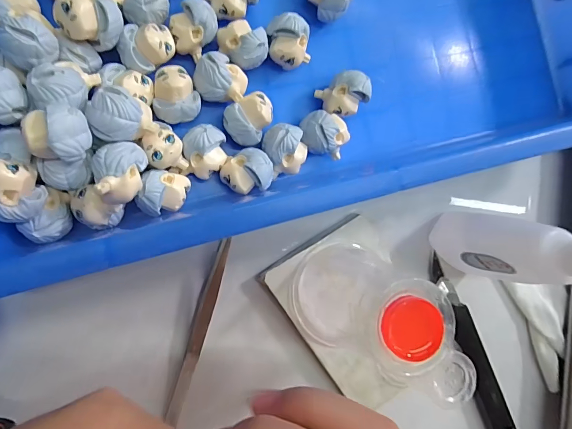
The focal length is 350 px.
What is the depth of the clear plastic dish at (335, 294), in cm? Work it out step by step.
Opposite edges: (367, 248), (309, 337)
Actual size: about 6.2 cm
Apparent size = sqrt((367 - 309)^2 + (337 - 248)^2) = 106 px
Distance from the camera = focal length * actual size / apparent size = 350 * 6.2 / 106 = 20.5 cm
